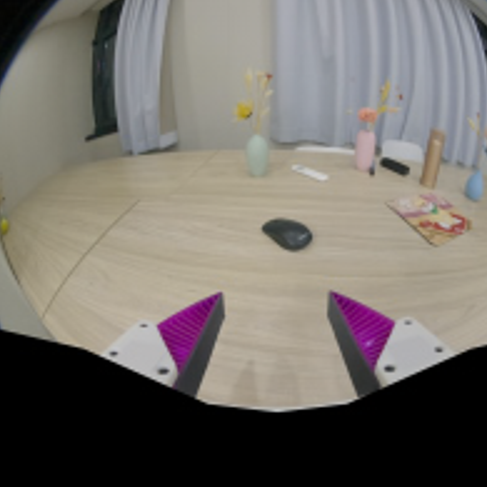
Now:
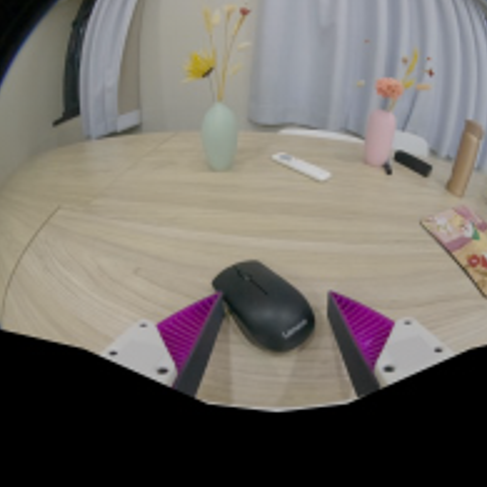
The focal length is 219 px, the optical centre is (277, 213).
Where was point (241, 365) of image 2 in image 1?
[279, 256]
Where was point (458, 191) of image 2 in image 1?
[428, 183]
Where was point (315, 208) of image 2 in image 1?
[317, 195]
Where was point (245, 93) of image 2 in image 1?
[267, 117]
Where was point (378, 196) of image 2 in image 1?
[359, 188]
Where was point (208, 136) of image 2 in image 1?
[251, 155]
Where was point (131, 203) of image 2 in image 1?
[204, 196]
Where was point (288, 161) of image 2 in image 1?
[302, 170]
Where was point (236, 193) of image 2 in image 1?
[270, 189]
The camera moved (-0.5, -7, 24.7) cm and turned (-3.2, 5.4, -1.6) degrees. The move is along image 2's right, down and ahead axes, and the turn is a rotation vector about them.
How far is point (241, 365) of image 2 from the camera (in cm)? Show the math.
Same point in image 1: (279, 256)
Lens distortion: too large to triangulate
Estimated depth ~ 14.5 cm
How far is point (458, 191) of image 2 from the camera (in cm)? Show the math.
Same point in image 1: (428, 183)
Lens distortion: too large to triangulate
Estimated depth ~ 43.1 cm
